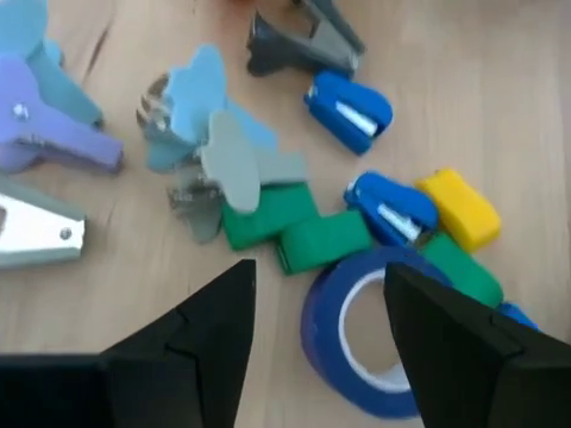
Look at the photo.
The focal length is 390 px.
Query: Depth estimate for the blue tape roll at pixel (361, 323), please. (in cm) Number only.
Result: 16.3
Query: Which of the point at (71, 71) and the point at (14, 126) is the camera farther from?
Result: point at (71, 71)
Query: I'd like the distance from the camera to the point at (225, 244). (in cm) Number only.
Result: 16.3
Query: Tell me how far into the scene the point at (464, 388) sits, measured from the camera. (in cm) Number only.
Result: 6.8
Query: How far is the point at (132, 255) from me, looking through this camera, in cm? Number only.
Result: 15.6
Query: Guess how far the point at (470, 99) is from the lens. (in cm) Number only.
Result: 19.9
